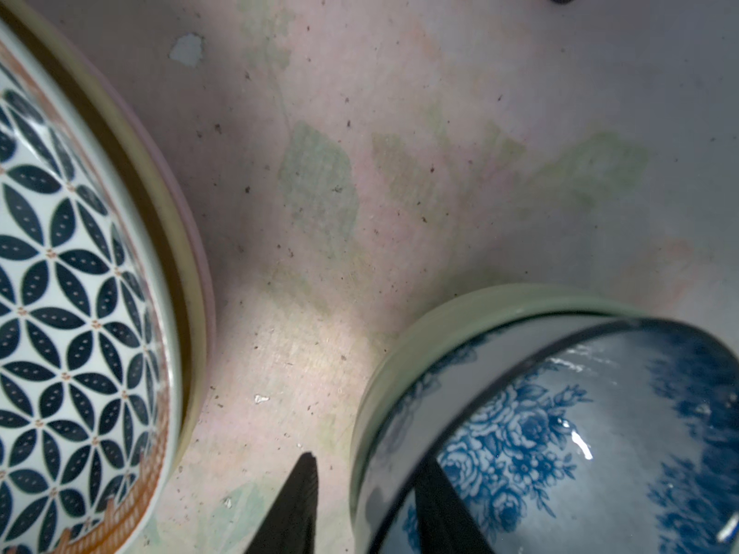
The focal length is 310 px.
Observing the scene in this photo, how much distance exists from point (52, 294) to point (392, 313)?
0.422 feet

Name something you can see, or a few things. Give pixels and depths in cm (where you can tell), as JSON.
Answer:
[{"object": "star-patterned plate", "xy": [32, 287], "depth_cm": 10.6}, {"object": "blue-on-white bowl", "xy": [584, 432]}, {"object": "pale-green bowl", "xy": [438, 317]}, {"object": "yellow plate", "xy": [189, 296], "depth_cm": 9.2}]

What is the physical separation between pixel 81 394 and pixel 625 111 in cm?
24.3

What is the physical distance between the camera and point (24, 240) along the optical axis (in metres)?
0.102

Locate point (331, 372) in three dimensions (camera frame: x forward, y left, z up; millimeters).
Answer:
(148, 18, -44)

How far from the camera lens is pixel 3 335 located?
110 mm

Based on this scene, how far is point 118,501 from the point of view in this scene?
0.104 meters

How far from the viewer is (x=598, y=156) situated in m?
0.137

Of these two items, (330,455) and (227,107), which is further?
(330,455)

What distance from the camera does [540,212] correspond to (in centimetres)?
14.0

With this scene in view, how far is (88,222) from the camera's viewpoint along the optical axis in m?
0.098

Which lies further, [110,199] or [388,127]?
[388,127]

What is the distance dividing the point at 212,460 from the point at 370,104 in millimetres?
172

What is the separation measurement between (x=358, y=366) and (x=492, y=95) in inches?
4.81

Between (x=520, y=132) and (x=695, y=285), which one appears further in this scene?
(x=695, y=285)

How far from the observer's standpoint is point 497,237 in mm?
141

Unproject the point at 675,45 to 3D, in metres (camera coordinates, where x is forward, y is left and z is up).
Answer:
(0.130, -0.120, 0.085)

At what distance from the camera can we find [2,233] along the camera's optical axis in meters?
0.102
